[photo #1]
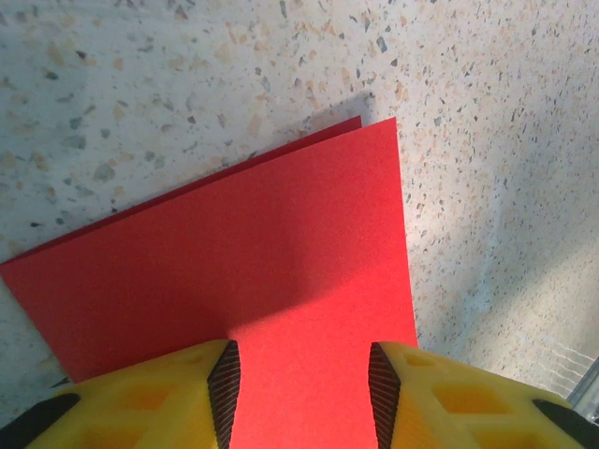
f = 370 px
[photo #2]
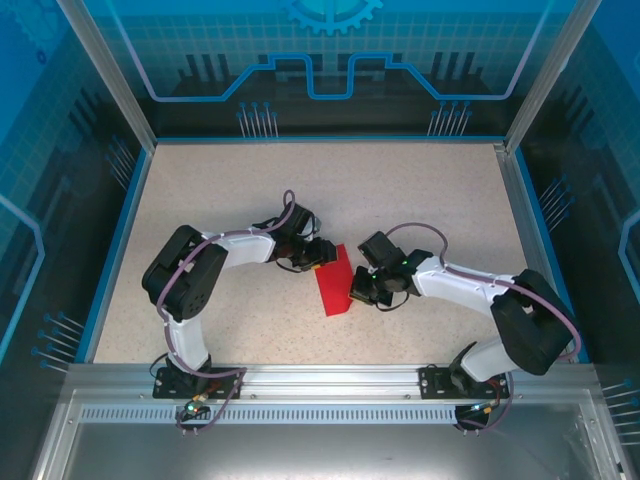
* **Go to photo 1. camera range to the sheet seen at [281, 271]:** 9 centimetres
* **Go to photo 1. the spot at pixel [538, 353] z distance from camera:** 30 centimetres
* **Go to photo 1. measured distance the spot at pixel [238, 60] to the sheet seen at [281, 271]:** 5 centimetres
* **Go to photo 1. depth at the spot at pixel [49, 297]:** 7 centimetres
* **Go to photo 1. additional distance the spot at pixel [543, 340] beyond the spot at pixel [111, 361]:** 22 centimetres
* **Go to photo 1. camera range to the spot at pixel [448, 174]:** 15 centimetres
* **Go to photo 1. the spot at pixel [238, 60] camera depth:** 8 centimetres
